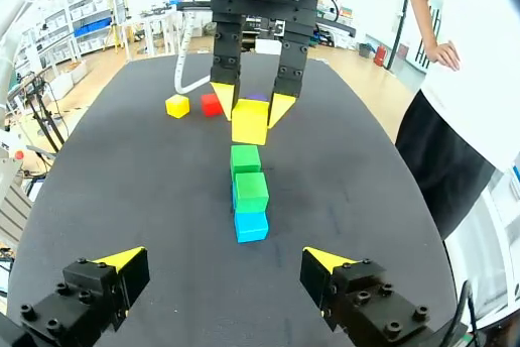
The real-world width of the green cube @ (251,191) is close to 31mm.
Looking through the camera, the green cube @ (251,191) is about 203mm away.
The width of the yellow cube @ (249,113) is 31mm.
Measured from the camera, the red cube @ (211,107) is 362mm away.
From where the picture was taken, the yellow cube @ (249,113) is about 179mm away.
